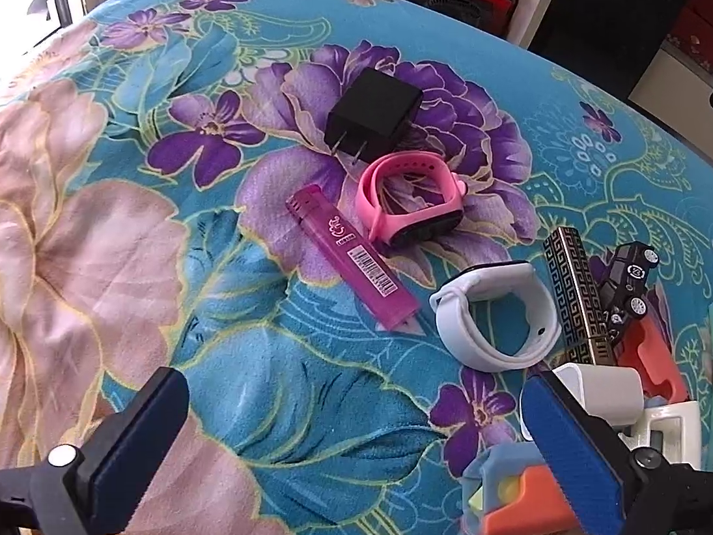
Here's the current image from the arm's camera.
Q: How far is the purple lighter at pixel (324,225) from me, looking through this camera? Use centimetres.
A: about 18.4 centimetres
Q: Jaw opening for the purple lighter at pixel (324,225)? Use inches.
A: about 0.8 inches
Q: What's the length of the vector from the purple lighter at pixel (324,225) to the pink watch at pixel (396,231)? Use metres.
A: about 0.033 metres
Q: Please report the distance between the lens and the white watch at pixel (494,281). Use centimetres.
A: about 15.8 centimetres
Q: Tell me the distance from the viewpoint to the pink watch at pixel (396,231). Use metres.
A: about 0.182 metres
